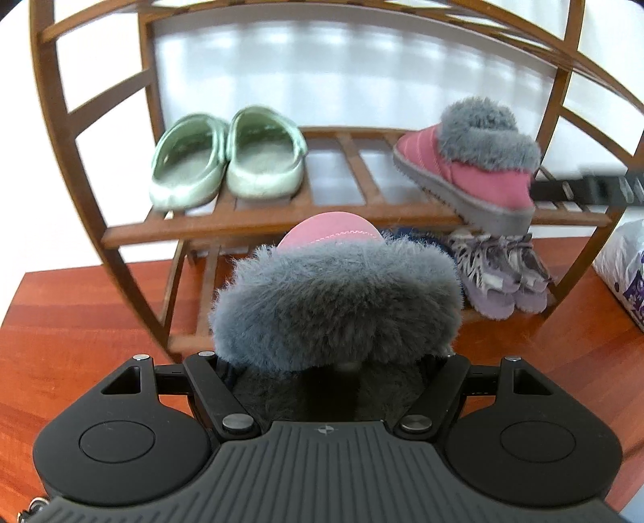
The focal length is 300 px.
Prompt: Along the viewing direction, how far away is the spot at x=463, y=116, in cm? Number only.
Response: 21.7

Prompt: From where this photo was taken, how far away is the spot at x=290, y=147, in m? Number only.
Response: 0.276

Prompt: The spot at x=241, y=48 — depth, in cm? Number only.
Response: 31.2

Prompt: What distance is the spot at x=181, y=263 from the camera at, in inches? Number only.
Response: 18.2

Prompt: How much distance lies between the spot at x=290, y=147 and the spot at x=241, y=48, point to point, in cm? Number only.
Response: 19.1

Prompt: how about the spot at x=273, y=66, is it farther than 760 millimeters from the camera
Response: No

